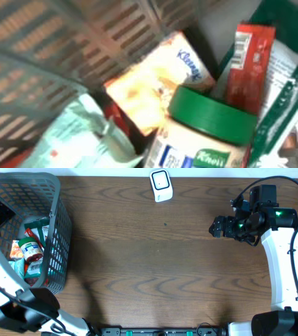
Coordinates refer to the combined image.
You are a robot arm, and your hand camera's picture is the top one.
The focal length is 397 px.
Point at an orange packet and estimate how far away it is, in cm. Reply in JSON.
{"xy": [156, 83], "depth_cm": 31.6}
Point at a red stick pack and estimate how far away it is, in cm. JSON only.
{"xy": [249, 58], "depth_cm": 33.1}
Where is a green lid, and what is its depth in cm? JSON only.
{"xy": [213, 116], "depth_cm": 26.4}
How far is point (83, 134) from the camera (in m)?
0.297
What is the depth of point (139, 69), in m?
0.316
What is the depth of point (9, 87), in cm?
21.7
